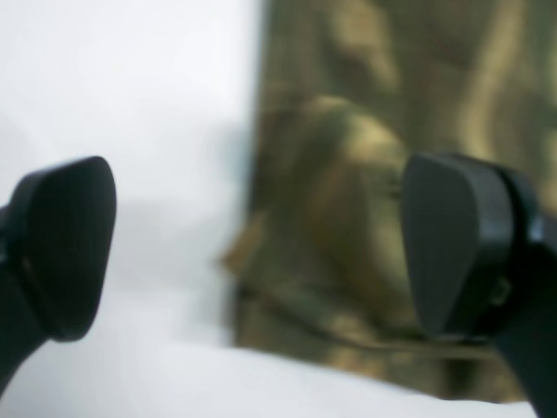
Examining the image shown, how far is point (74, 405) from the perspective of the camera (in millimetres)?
198

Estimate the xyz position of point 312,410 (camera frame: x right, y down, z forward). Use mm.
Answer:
(15, 88, 189)

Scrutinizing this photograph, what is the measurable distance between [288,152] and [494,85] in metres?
0.09

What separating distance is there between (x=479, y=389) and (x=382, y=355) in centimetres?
4.1

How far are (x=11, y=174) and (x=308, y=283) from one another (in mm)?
151

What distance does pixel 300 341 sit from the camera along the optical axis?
0.18m

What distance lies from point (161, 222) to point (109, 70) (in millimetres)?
77

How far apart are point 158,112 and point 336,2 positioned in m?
0.10

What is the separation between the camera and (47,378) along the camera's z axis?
200 millimetres

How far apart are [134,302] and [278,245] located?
7.3 cm

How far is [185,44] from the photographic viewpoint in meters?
0.20

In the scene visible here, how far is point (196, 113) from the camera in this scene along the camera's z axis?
0.651 feet

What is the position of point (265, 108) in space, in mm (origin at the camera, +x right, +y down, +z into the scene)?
(-6, -46, 194)

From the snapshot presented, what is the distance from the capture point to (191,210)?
7.75 inches

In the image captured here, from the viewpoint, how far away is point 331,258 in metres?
0.18

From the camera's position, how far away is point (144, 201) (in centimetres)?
19.9

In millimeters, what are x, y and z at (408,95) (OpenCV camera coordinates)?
(57, -50, 190)

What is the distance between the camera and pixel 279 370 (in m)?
0.19
